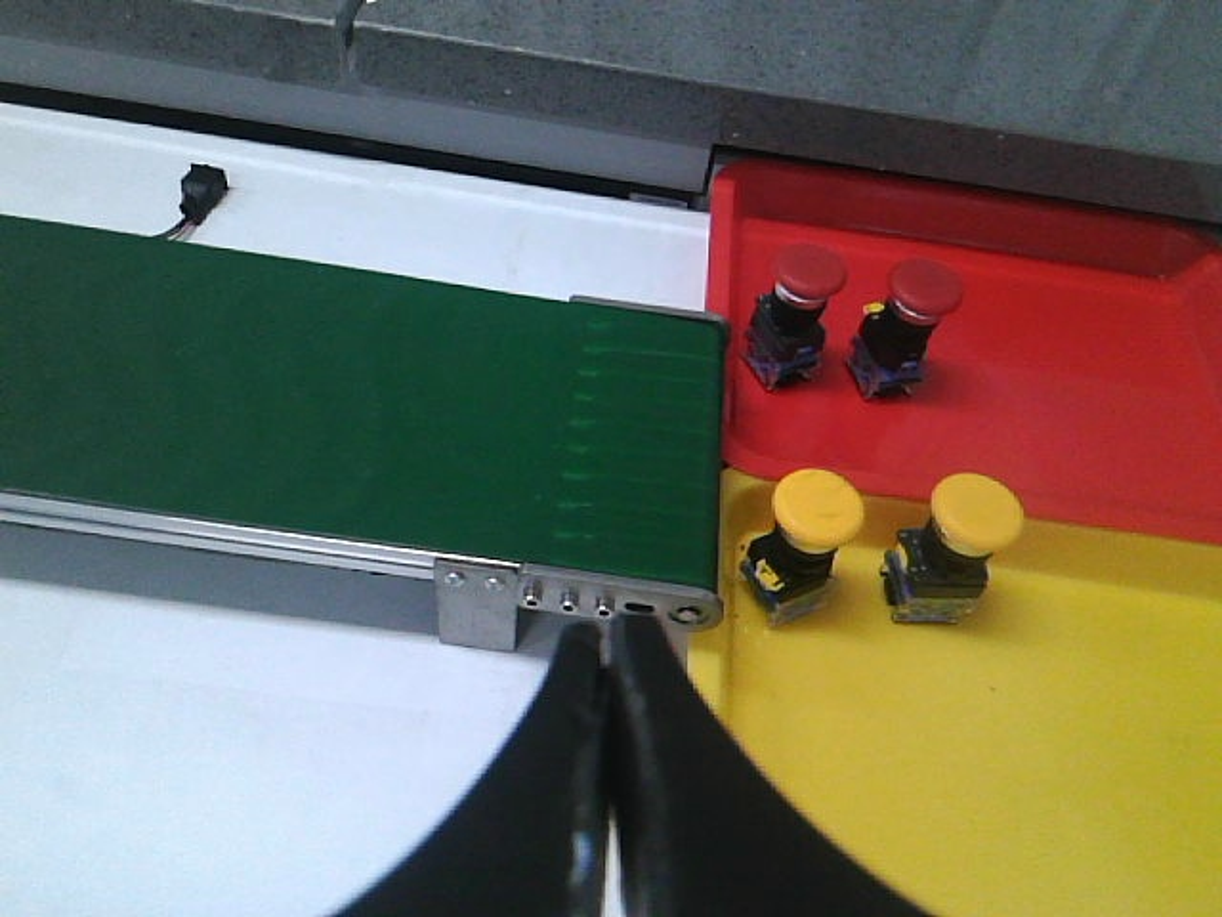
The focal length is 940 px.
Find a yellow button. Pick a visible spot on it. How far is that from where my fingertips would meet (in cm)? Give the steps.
Where the fingertips would meet: at (629, 694), depth ≈ 11.7 cm
Yellow button: at (816, 505), depth ≈ 38.6 cm
Ahead = object depth - fingertip depth = 38.6 - 11.7 = 26.9 cm
Right of the fingertips ≈ 8.4 cm
Down from the fingertips ≈ -0.4 cm
Straight-line distance = sqrt(ahead^2 + right^2 + down^2) = sqrt(26.9^2 + 8.4^2 + (-0.4)^2) = 28.2 cm
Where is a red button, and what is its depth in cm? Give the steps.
Location: (812, 272)
Edge pixels: (776, 273), (844, 273)
Size in the image = 844 - 776 = 68 px
Real size ≈ 3.5 cm
Distance from the camera = focal length * real size / size in the image = 940 * 3.5 / 68 = 48.4 cm
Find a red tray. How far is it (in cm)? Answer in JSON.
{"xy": [1072, 386], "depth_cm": 54.7}
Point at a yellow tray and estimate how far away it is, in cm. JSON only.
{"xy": [1016, 759], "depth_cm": 40.5}
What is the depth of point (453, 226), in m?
0.584
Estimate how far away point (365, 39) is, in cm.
54.4
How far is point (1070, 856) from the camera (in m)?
0.382
